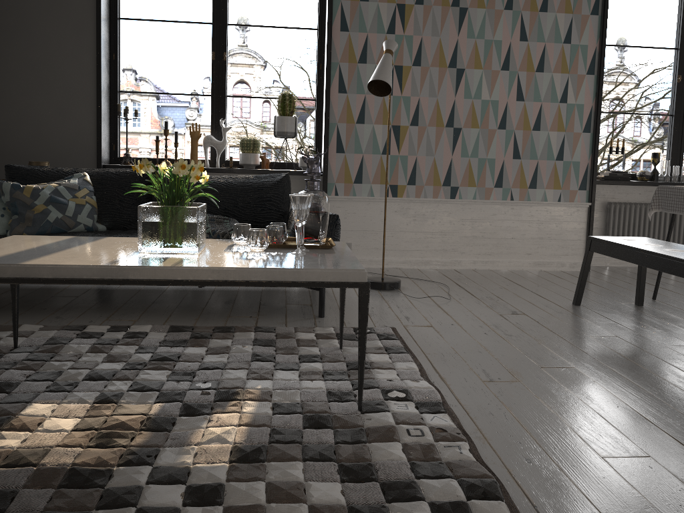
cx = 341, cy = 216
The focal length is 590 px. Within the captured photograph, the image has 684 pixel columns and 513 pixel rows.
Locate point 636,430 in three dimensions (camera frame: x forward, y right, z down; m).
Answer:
(1.98, 0.99, 0.72)

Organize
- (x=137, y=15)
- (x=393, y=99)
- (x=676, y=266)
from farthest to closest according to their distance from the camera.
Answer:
(x=137, y=15)
(x=393, y=99)
(x=676, y=266)

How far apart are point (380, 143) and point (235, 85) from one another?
31.5m

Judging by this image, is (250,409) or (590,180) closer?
(250,409)

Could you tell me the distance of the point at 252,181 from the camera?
12.4ft

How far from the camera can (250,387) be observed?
2.18m

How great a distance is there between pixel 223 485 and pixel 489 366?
142 cm

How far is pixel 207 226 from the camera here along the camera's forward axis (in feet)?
11.0

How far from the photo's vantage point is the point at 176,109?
34629 millimetres

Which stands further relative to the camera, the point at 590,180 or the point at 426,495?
the point at 590,180

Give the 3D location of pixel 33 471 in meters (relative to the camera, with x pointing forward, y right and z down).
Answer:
(1.56, -0.81, 0.67)

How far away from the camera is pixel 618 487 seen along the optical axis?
63.4 inches

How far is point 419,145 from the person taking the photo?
4927 mm

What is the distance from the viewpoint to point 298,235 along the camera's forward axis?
2261 mm

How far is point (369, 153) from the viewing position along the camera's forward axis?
490 cm

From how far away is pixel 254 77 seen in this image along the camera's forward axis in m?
34.9

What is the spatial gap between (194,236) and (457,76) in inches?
132

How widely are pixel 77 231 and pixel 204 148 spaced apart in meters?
1.61

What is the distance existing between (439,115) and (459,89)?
0.27m

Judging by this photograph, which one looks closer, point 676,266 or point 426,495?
point 426,495

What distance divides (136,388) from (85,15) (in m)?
3.50

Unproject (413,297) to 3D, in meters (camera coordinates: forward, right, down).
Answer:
(3.86, 0.47, 0.53)

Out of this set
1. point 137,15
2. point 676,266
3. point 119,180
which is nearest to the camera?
point 676,266
